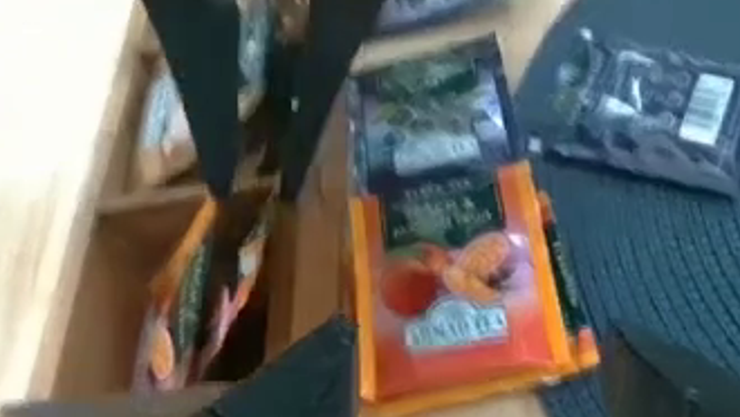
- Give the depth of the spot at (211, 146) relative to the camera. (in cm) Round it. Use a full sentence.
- Relative to the camera, the spot at (211, 146) sits at a depth of 20 cm.
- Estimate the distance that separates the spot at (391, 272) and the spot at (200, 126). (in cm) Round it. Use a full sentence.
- The straight-line distance between the spot at (391, 272) and the spot at (200, 126) is 9 cm.
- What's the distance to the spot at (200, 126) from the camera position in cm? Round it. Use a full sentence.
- From where the picture was taken, the spot at (200, 126) is about 19 cm away.
